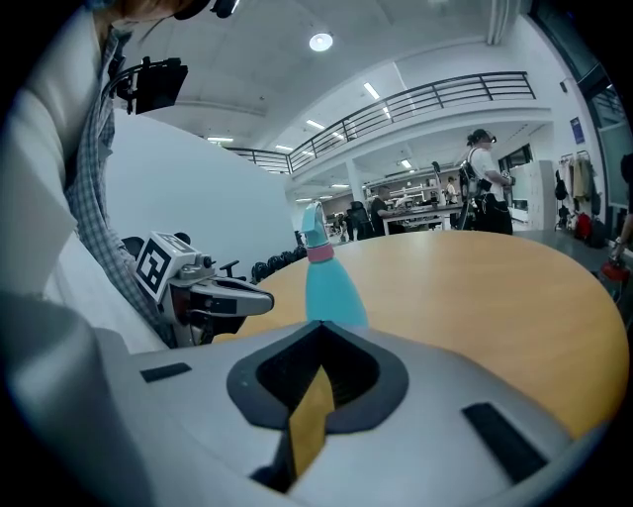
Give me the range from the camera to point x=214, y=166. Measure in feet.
6.3
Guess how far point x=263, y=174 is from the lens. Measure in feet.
9.2
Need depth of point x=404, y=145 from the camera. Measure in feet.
9.6
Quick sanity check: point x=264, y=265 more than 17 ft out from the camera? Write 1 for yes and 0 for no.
0
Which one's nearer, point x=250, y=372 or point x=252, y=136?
point x=250, y=372
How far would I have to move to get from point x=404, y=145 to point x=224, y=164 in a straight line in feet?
12.9
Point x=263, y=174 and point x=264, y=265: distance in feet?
6.1
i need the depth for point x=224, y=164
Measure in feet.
6.8
